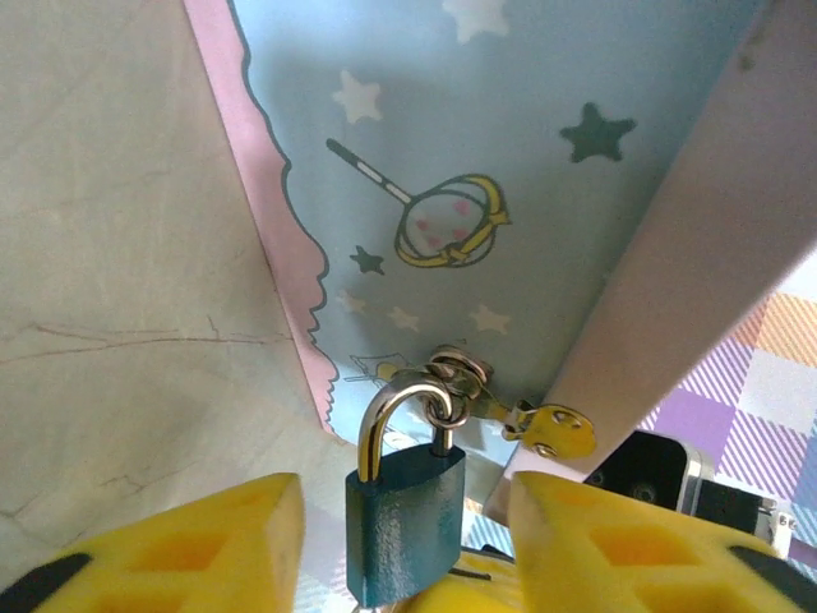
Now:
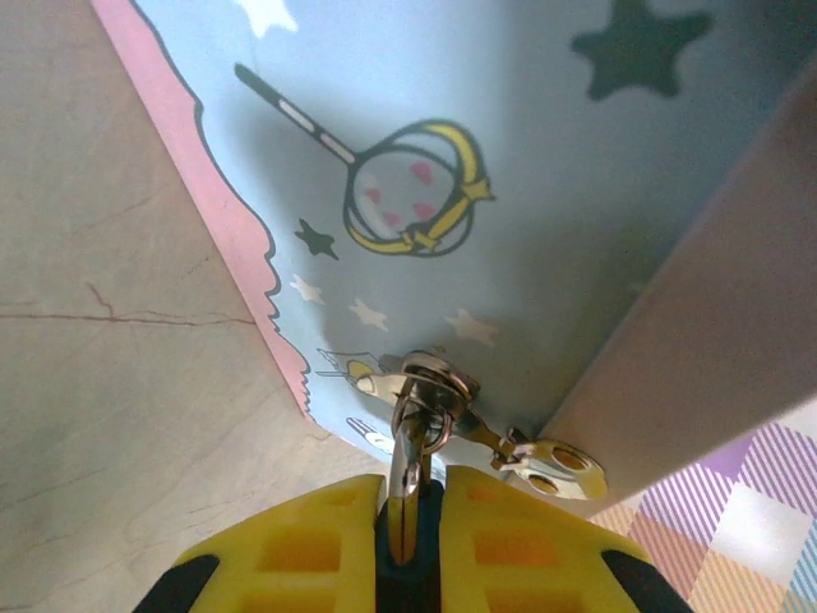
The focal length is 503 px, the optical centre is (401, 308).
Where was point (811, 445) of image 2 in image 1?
[783, 432]
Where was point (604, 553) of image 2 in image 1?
on the gripper
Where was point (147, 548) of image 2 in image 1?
hidden
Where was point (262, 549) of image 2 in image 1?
on the gripper
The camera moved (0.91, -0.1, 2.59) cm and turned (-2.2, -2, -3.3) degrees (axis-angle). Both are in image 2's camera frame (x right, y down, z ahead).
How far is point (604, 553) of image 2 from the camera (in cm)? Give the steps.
In image 1: it moves with the camera, so can't triangulate
Estimated depth: about 6.2 cm
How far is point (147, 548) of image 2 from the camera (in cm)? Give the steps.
In image 1: hidden, so can't triangulate
Estimated depth: about 10.4 cm
